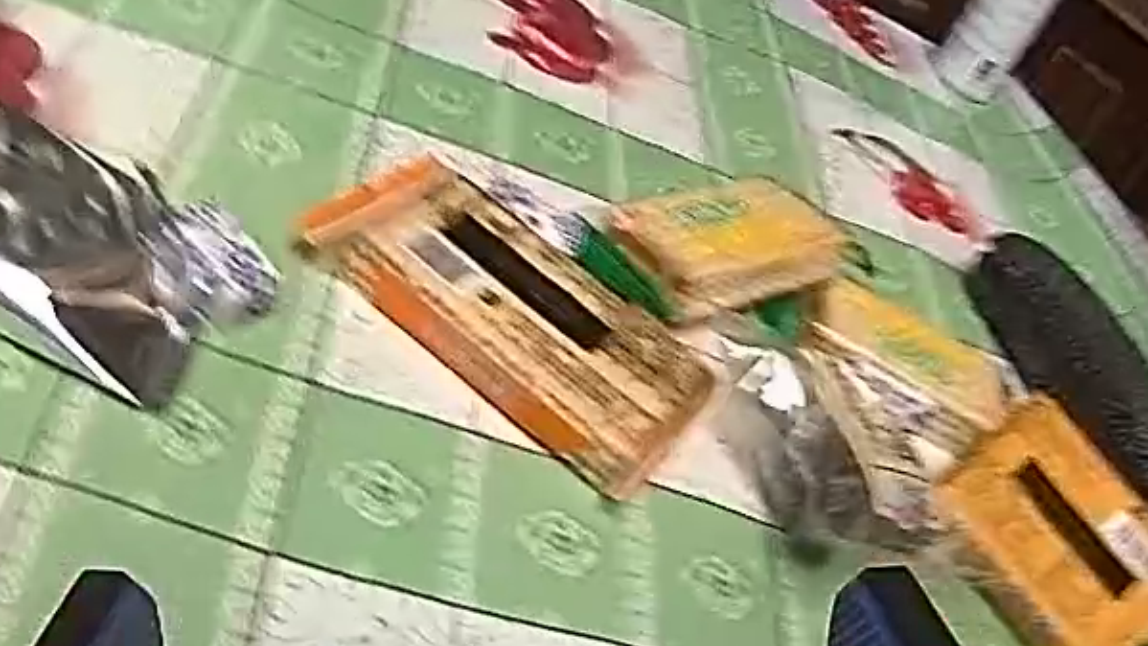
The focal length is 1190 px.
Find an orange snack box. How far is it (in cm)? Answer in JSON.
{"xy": [533, 324], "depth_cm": 33.2}
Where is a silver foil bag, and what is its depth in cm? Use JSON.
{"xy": [64, 248], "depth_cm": 27.9}
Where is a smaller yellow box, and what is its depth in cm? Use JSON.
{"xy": [725, 248], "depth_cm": 38.7}
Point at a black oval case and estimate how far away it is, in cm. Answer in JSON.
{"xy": [1089, 372], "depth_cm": 43.0}
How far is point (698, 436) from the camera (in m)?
0.36
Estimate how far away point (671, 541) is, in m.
0.32
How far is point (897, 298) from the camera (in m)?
0.47
